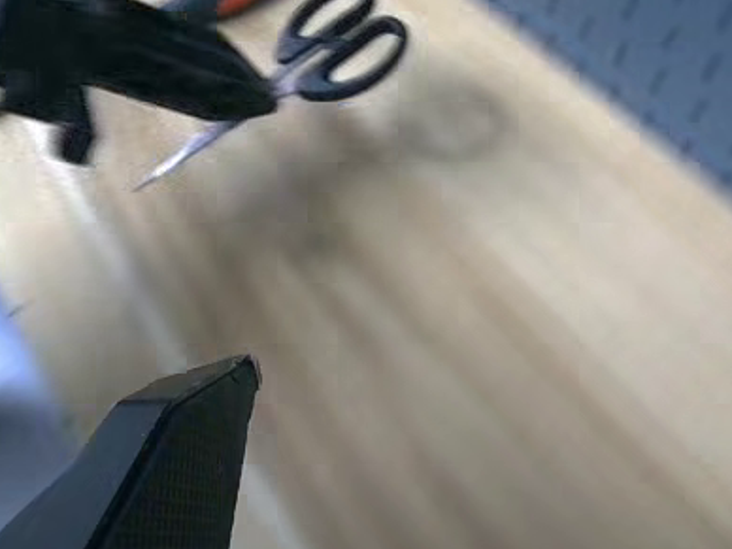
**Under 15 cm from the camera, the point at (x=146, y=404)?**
yes

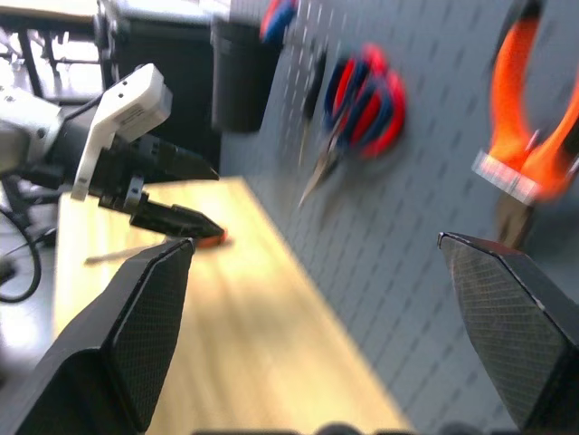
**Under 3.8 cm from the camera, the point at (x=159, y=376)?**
no

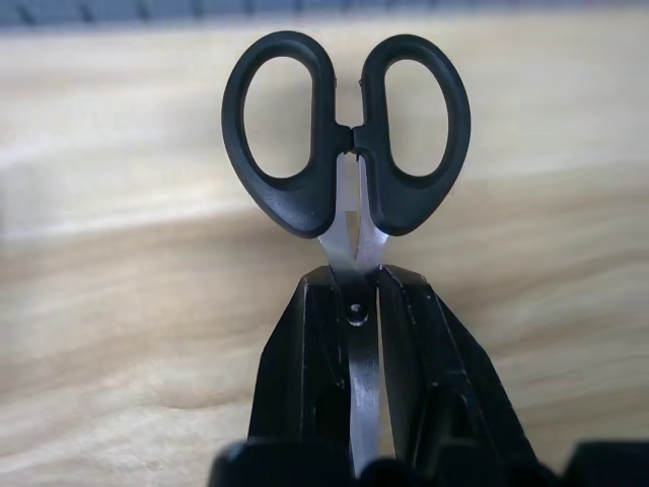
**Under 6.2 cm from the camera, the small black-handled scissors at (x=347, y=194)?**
no

